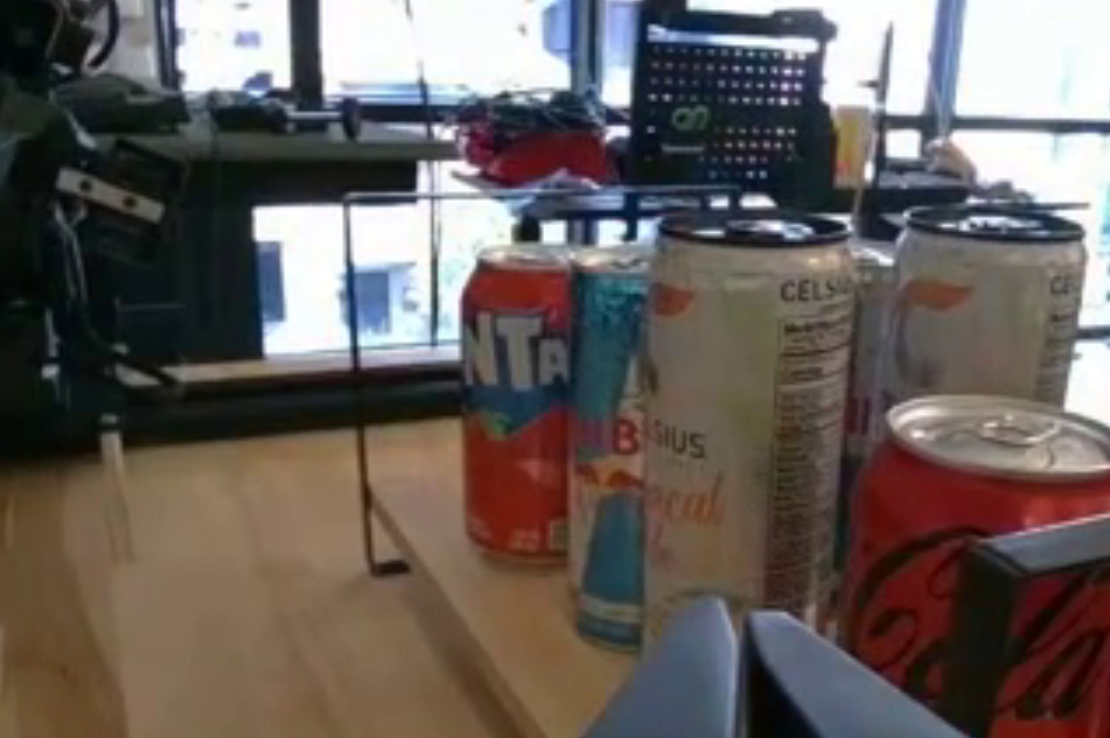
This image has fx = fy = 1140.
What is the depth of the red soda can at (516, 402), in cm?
44.7
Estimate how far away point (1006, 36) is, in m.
4.684
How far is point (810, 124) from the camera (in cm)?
262.7
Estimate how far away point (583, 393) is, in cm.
37.8
